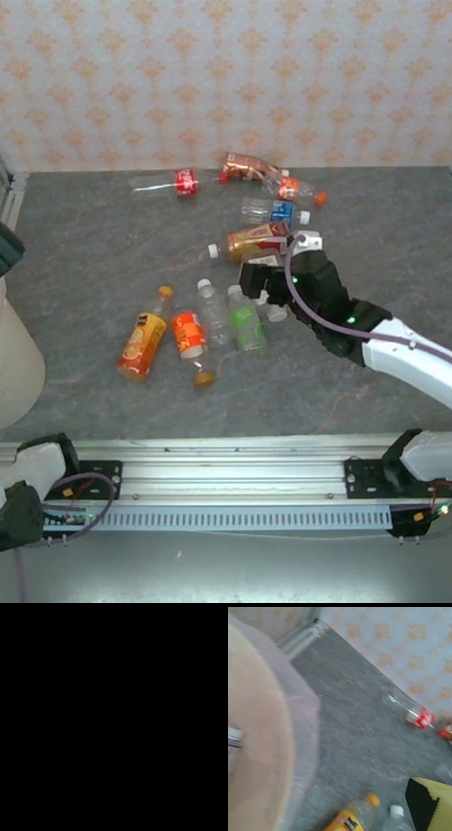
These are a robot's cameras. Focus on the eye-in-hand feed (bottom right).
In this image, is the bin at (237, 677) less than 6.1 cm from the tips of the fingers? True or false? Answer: False
